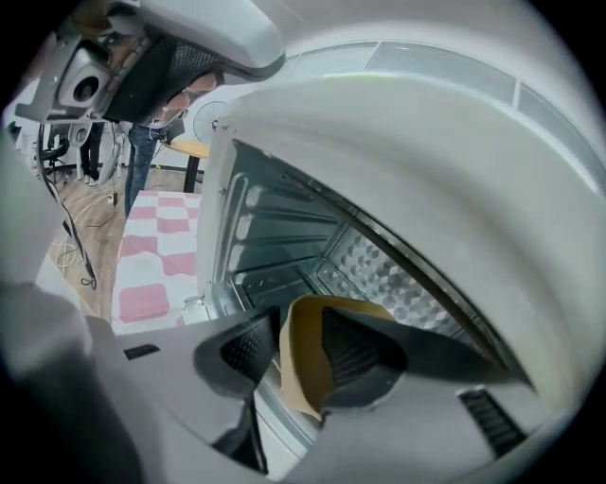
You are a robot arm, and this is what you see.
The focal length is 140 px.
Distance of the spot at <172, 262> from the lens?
Its depth is about 21.2 cm.
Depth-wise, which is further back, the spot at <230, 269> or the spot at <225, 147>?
The spot at <230, 269> is further away.
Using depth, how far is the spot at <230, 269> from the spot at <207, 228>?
Estimated: 6.6 cm.
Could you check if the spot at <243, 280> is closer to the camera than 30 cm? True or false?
true
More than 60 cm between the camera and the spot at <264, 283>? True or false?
false
